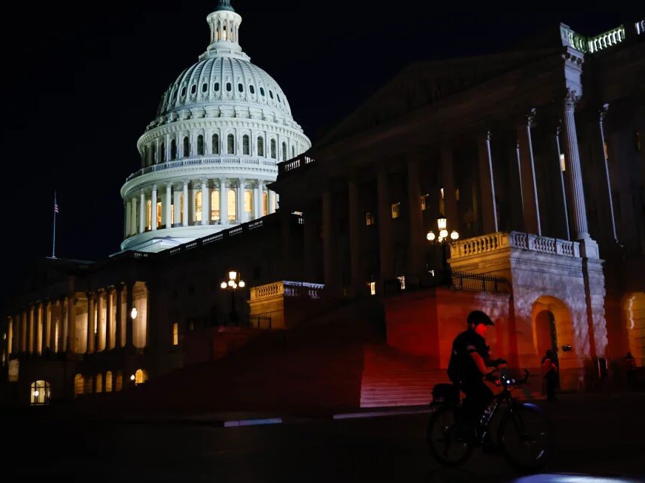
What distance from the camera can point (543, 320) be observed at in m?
42.6

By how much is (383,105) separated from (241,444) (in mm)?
41867

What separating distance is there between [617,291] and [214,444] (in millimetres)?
30072

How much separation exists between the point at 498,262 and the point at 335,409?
13.2 meters

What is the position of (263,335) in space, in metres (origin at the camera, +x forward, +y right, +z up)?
(43.01, -3.14, -5.06)

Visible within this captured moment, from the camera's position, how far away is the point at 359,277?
54.1m

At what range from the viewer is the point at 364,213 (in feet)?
195

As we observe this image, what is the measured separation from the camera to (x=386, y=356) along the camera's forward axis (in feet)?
104

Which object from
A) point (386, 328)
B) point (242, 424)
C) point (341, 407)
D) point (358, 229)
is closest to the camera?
point (242, 424)

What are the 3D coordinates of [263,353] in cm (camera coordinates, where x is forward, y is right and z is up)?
(3790, -277, -534)

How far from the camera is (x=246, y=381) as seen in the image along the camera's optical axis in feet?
104

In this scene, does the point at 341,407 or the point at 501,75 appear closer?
the point at 341,407

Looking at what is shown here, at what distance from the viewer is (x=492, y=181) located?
46.0 meters

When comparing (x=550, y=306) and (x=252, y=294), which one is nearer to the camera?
(x=550, y=306)

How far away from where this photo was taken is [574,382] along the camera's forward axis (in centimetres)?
3615

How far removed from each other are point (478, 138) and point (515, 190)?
3.75m

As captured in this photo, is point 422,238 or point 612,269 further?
point 422,238

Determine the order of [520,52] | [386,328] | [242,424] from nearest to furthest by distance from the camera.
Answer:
1. [242,424]
2. [386,328]
3. [520,52]

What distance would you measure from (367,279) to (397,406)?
28525 millimetres

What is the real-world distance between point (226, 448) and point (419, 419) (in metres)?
7.79

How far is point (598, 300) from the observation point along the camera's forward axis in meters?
39.0

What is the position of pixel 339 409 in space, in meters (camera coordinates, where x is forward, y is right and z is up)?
(25.51, 0.55, -5.38)

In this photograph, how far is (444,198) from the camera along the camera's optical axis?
48.5 m
